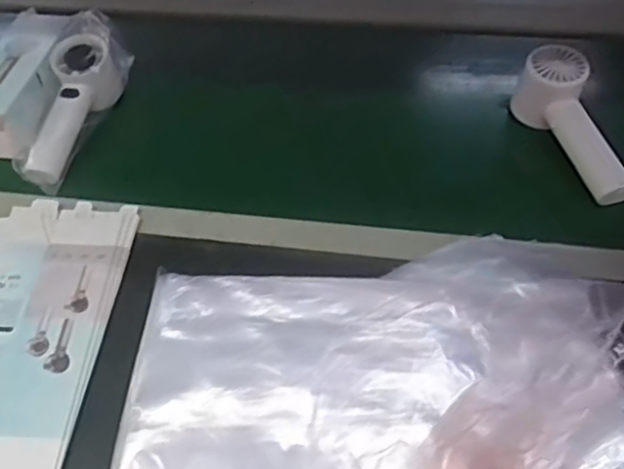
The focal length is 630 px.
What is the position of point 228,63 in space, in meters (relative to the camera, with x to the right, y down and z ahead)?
(-0.097, -0.196, 0.727)

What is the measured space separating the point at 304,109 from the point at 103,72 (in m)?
0.236

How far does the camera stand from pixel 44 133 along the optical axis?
1.931 ft

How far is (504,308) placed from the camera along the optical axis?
18.53 inches

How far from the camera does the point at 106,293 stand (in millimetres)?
496

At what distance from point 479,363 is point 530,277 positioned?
0.334 feet

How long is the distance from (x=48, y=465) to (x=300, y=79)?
48.5 centimetres

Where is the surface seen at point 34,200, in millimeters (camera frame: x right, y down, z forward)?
(-250, -31, 558)

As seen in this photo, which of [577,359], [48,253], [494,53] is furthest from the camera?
[494,53]

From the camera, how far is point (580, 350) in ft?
1.452

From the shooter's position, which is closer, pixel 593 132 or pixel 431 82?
pixel 593 132

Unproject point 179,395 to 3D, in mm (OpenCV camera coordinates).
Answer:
(-91, 109, 424)

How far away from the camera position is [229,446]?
393 mm

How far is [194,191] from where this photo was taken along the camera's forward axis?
77.8 centimetres

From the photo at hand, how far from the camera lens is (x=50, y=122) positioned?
1.947ft

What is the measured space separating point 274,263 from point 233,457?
16.9cm

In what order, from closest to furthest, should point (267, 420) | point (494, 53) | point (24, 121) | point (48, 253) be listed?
point (267, 420), point (48, 253), point (24, 121), point (494, 53)

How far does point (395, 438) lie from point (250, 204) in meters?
0.459

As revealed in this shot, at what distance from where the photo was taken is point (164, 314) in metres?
0.474

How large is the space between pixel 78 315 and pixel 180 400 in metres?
0.128

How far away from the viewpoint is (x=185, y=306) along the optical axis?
48.1 centimetres

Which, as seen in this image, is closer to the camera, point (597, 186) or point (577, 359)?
point (577, 359)

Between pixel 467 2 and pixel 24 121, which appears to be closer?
pixel 24 121
